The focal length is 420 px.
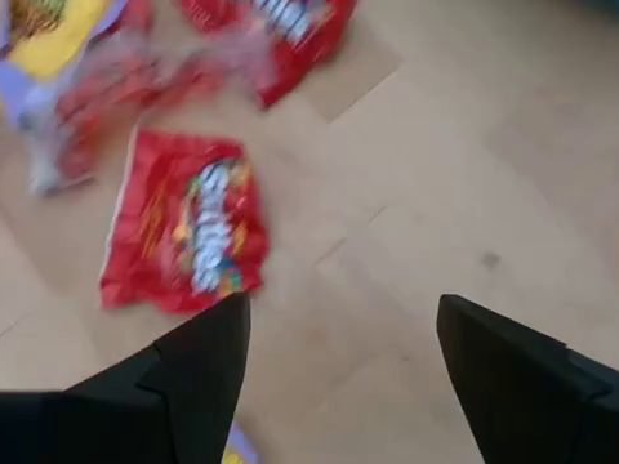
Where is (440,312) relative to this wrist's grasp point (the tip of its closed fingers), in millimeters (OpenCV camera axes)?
(24, 1, -2)

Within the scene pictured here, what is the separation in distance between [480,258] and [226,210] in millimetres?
107

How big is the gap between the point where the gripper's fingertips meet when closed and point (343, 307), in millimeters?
64

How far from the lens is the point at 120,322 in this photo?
175mm

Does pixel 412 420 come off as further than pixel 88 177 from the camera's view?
No

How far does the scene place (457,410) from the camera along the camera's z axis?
6.32 inches

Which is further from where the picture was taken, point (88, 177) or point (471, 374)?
point (88, 177)

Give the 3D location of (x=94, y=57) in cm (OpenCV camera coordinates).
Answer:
(-9.8, -8.0, 18.9)

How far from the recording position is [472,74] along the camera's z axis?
0.633 feet

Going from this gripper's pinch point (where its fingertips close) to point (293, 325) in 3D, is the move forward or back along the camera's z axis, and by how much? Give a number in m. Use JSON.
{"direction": "forward", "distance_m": 0.062}

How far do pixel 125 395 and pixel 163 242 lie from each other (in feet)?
0.400

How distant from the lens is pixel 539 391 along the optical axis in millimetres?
67

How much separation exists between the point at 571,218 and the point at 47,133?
23.3cm

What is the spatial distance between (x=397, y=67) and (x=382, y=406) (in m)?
0.150

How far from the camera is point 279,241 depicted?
0.180 metres

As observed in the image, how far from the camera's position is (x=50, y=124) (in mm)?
187

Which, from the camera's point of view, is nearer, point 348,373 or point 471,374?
point 471,374

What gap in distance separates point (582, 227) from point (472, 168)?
2.00 inches

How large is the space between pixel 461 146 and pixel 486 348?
0.406 feet

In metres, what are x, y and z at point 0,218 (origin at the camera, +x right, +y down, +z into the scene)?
(-0.142, -0.006, 0.189)

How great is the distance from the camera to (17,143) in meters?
0.192

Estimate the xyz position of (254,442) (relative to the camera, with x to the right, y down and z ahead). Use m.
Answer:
(-0.022, 0.083, 0.162)

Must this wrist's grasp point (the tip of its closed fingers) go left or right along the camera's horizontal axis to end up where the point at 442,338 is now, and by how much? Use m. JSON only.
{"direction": "right", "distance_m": 0.024}

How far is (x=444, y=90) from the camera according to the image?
7.55 inches

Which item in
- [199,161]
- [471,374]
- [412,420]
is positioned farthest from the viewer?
[199,161]

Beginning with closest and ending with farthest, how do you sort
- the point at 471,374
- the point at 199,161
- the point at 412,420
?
the point at 471,374 < the point at 412,420 < the point at 199,161

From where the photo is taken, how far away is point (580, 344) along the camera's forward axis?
0.163 meters
